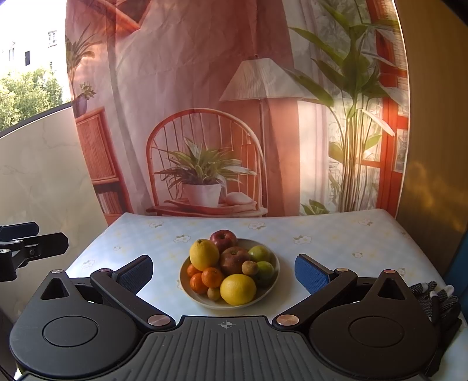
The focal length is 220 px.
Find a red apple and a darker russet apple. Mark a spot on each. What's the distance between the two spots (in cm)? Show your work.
Red apple: pixel (223, 238), depth ≈ 45.0 cm
Darker russet apple: pixel (233, 257), depth ≈ 38.3 cm
Gap across the image ≈ 2.9 cm
Depth gap = 45.0 − 38.3 = 6.7 cm
Distance = √(gap across the image² + depth gap²) = √(2.9² + 6.7²) = 7.3 cm
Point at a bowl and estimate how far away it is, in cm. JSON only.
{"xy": [212, 303], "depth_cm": 35.7}
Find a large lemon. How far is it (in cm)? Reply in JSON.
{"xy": [237, 289], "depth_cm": 32.9}
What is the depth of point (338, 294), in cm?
6.8
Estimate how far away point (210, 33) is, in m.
0.486
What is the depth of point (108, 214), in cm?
88.7
